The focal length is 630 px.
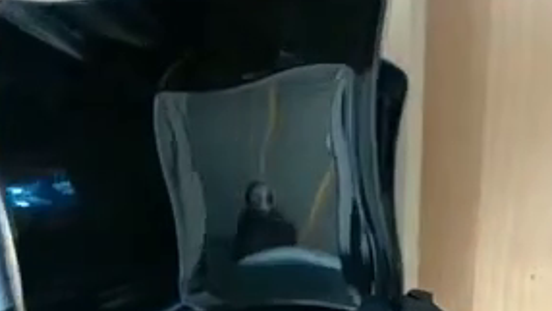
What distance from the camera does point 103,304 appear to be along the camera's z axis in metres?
0.148

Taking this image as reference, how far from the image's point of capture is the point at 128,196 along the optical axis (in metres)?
0.153

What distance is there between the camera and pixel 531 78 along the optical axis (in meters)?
0.201

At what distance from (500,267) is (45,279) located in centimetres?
15.2

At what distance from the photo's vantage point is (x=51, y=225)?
5.81 inches

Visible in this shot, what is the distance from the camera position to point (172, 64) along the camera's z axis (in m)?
0.146

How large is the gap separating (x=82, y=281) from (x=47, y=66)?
0.049 m

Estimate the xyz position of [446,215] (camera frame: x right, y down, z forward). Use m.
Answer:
(0.063, 0.022, 0.225)

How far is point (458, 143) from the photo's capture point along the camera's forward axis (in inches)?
8.59

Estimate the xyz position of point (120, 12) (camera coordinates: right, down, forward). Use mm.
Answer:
(-33, -30, 141)

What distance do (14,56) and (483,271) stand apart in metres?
0.166

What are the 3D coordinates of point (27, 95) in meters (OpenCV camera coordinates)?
(-0.054, -0.013, 0.144)

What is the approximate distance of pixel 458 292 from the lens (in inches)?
8.93

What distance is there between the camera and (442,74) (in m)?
0.215

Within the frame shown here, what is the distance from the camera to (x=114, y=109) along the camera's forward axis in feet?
0.492
